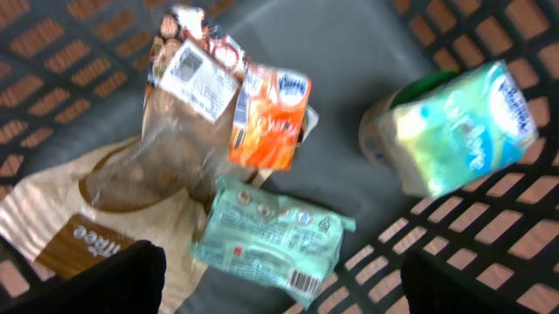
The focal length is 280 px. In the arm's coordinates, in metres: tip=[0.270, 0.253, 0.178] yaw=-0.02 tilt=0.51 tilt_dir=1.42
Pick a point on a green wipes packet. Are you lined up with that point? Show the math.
Green wipes packet: at (271, 242)
Where the gripper would land: (267, 208)
Gap right in the picture ≈ 0.004 m
Gap up in the picture ≈ -0.026 m
Picture right, in the arm's axes = (cos(yaw), sin(yaw)) = (cos(-0.02), sin(-0.02)) = (1.000, -0.020)
Picture up, in the arm's axes = (-sin(yaw), cos(yaw)) = (0.020, 1.000)
Move = gap right × picture right + gap up × picture up = 0.004 × (1.000, -0.020) + (-0.026) × (0.020, 1.000) = (0.003, -0.026) m
Goal = tip + move = (0.270, 0.253) + (0.003, -0.026) = (0.273, 0.227) m
Length of the move = √(0.003² + (-0.026)²) = 0.026 m
Lined up (within 0.02 m)? 0.026 ≥ 0.02, so no
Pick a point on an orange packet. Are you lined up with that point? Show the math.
Orange packet: at (272, 99)
Where the gripper would land: (267, 208)
Gap right in the picture ≈ 0.002 m
Gap up in the picture ≈ 0.080 m
Picture right, in the arm's axes = (cos(yaw), sin(yaw)) = (cos(-0.02), sin(-0.02)) = (1.000, -0.020)
Picture up, in the arm's axes = (-sin(yaw), cos(yaw)) = (0.020, 1.000)
Move = gap right × picture right + gap up × picture up = 0.002 × (1.000, -0.020) + 0.080 × (0.020, 1.000) = (0.004, 0.080) m
Goal = tip + move = (0.270, 0.253) + (0.004, 0.080) = (0.274, 0.333) m
Length of the move = √(0.004² + 0.080²) = 0.080 m
Lined up (within 0.02 m)? 0.080 ≥ 0.02, so no
